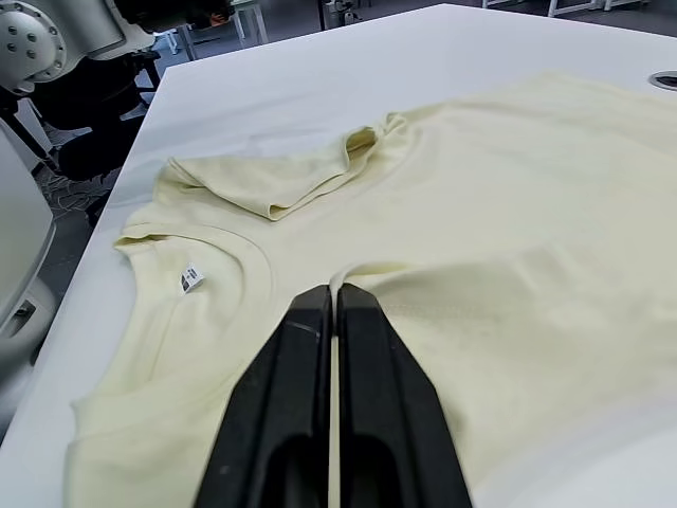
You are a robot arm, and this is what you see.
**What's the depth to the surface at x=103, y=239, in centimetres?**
It's roughly 29.5cm from the lens.

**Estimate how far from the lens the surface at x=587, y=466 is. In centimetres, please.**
The camera is 10.8cm from the surface at x=587, y=466.

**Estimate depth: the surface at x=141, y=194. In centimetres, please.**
The camera is 34.4cm from the surface at x=141, y=194.

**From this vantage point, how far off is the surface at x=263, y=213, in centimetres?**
I'd estimate 25.6cm.

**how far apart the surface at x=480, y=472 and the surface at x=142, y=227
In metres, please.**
approx 0.282m

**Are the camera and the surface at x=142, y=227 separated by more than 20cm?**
Yes

